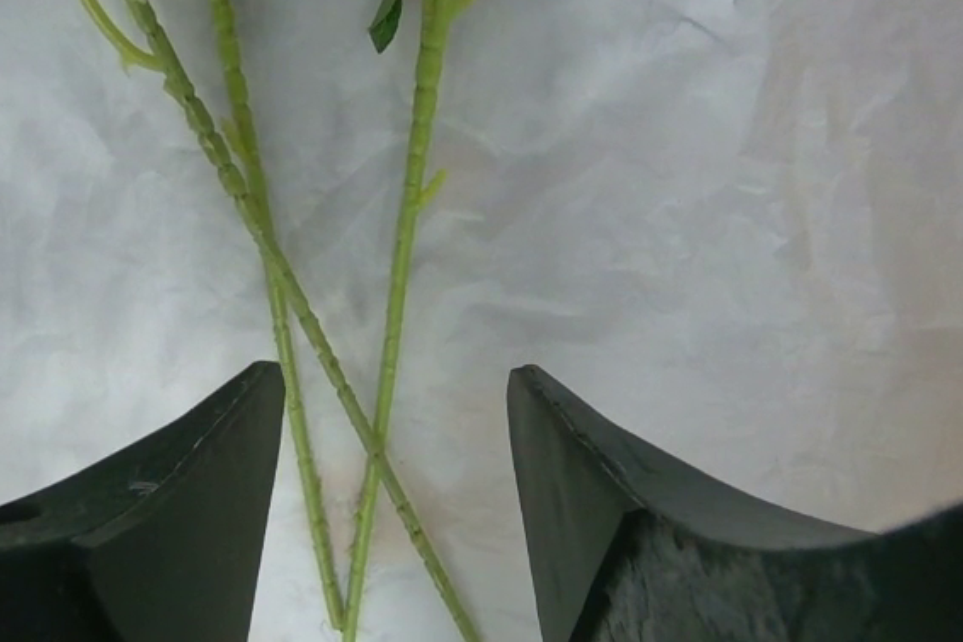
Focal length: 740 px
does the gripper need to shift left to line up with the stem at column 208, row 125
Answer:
yes
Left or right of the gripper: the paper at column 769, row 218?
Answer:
My answer: right.
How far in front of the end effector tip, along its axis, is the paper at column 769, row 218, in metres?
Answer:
Around 0.080 metres to go.
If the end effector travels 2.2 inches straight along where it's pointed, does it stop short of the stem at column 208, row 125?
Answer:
yes
